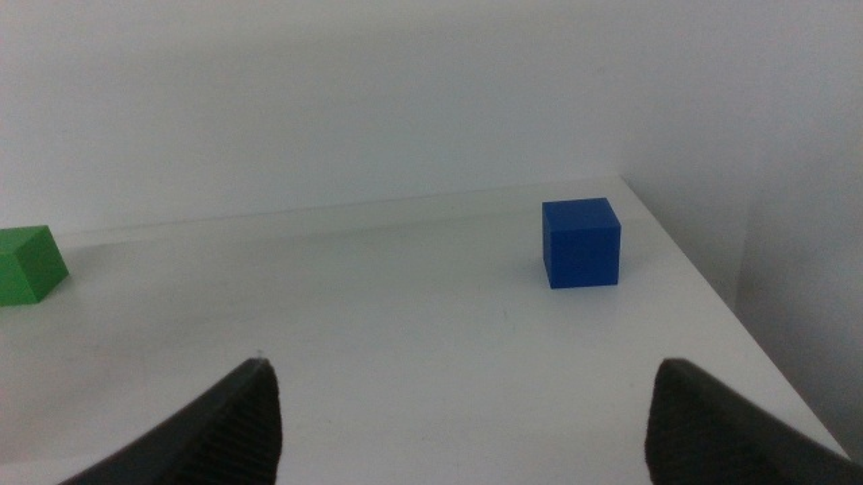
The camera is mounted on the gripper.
A gripper closing on the small matte deep-blue cube at (580,221) needs an opening of about 55mm.
Measured from the camera, the small matte deep-blue cube at (580,221) is 448mm away.
The estimated depth of the small matte green cube at (34,271) from the camera is 528mm.
